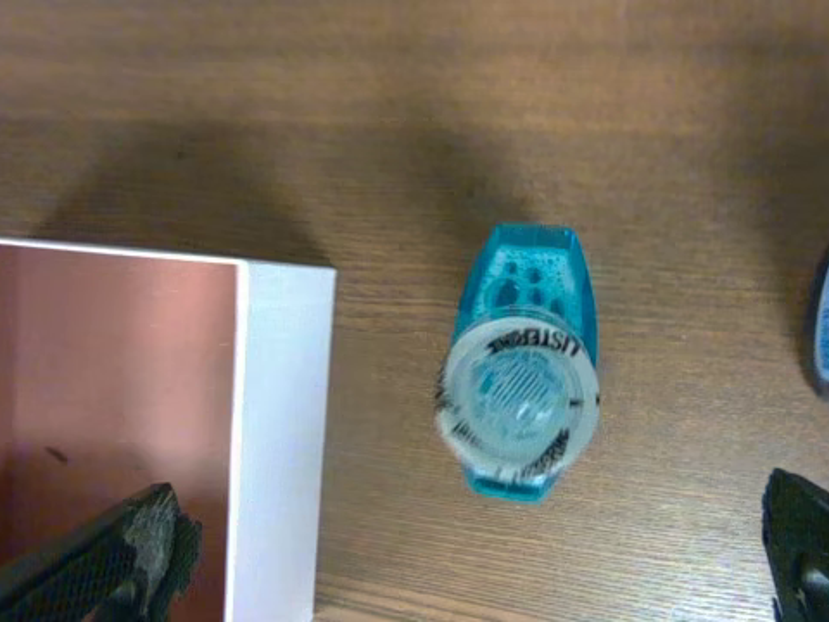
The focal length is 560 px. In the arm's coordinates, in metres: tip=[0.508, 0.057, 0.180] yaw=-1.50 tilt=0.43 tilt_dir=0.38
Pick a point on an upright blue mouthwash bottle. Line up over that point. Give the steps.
Upright blue mouthwash bottle: pixel (518, 380)
Spot straight below the gripper: (503, 374)
Gap right in the image ≈ 0.012 m
Gap up in the image ≈ 0.022 m
Image right, in the arm's axes = (cos(yaw), sin(yaw)) = (cos(-1.50), sin(-1.50)) = (0.071, -0.997)
Image up, in the arm's axes = (-sin(yaw), cos(yaw)) = (0.997, 0.071)
Move = gap right · image right + gap up · image up = 0.012 · (0.071, -0.997) + 0.022 · (0.997, 0.071) = (0.023, -0.010) m
Target = tip + move = (0.508, 0.057) + (0.023, -0.010) = (0.531, 0.047) m
Length of the move = √(0.023² + (-0.010)²) = 0.025 m
Lined up to begin with (within 0.02 m)? 0.025 ≥ 0.02, so no
